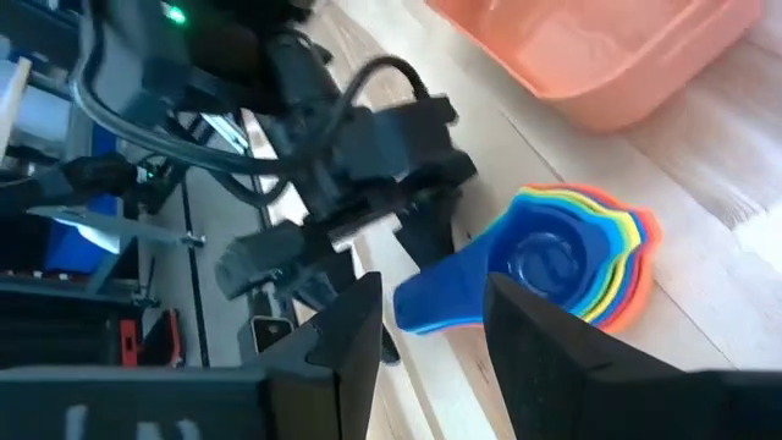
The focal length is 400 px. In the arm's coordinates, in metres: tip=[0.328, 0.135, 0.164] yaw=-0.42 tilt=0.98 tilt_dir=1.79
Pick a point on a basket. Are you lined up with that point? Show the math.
Basket: pixel (611, 49)
Going straight down, the gripper lands at: (613, 335)
Error right in the picture ≈ 0.035 m
Error up in the picture ≈ 0.187 m
Picture right, in the arm's axes = (cos(yaw), sin(yaw)) = (cos(-0.42), sin(-0.42)) = (0.913, -0.408)
Picture up, in the arm's axes = (-sin(yaw), cos(yaw)) = (0.408, 0.913)
Move = error right × picture right + error up × picture up = 0.035 × (0.913, -0.408) + 0.187 × (0.408, 0.913) = (0.108, 0.156) m
Target = tip + move = (0.328, 0.135) + (0.108, 0.156) = (0.436, 0.291) m
Distance to move = √(0.108² + 0.156²) = 0.190 m
Lined up (within 0.02 m)? 0.190 ≥ 0.02, so no
